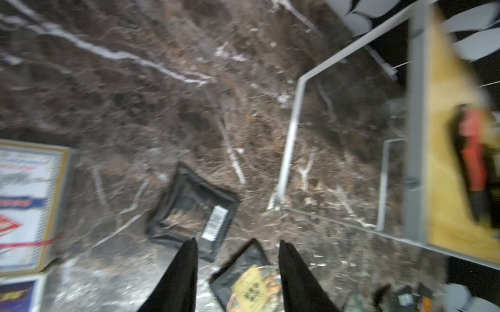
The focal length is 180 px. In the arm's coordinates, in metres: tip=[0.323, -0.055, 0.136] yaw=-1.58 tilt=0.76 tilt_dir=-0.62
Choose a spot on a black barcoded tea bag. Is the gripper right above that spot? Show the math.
Black barcoded tea bag: pixel (195, 210)
Spot straight below the gripper: (195, 212)
Error right in the picture: about 0.000 m
Error up in the picture: about 0.001 m
Picture right, in the arm's axes = (cos(yaw), sin(yaw)) = (cos(-1.58), sin(-1.58)) = (-0.009, -1.000)
Picture up, in the arm's axes = (-sin(yaw), cos(yaw)) = (1.000, -0.009)
Move = error right * picture right + error up * picture up = 0.000 * (-0.009, -1.000) + 0.001 * (1.000, -0.009) = (0.001, 0.000) m
New position = tip + move = (0.323, -0.055) + (0.001, 0.000) = (0.324, -0.055) m
Length of the move = sqrt(0.001^2 + 0.000^2) = 0.001 m
Lined up (within 0.02 m)? 0.001 < 0.02, so yes
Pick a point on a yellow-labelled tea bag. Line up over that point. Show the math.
Yellow-labelled tea bag: pixel (249, 286)
Spot straight below the gripper: (195, 212)
Error right in the picture: about 0.071 m
Error up in the picture: about -0.092 m
Picture right, in the arm's axes = (cos(yaw), sin(yaw)) = (cos(-1.58), sin(-1.58)) = (-0.009, -1.000)
Picture up, in the arm's axes = (-sin(yaw), cos(yaw)) = (1.000, -0.009)
Move = error right * picture right + error up * picture up = 0.071 * (-0.009, -1.000) + (-0.092) * (1.000, -0.009) = (-0.093, -0.070) m
New position = tip + move = (0.323, -0.055) + (-0.093, -0.070) = (0.230, -0.125) m
Length of the move = sqrt((-0.093)^2 + (-0.070)^2) = 0.116 m
Lined up before moving (within 0.02 m)? 0.116 >= 0.02, so no
